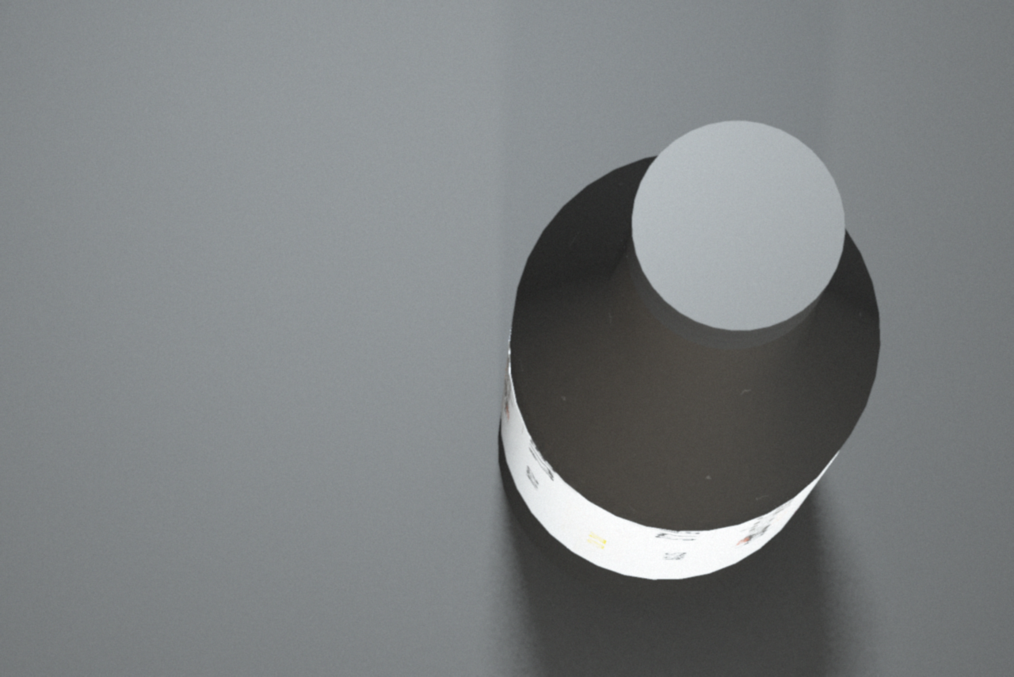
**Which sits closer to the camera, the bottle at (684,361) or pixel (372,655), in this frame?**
The bottle at (684,361)

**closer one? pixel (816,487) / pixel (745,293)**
Pixel (745,293)

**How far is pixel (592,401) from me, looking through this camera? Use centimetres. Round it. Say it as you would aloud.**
Sixty-six centimetres

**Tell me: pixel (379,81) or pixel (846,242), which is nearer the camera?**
Pixel (846,242)

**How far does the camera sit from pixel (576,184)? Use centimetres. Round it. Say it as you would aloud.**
Eighty-two centimetres

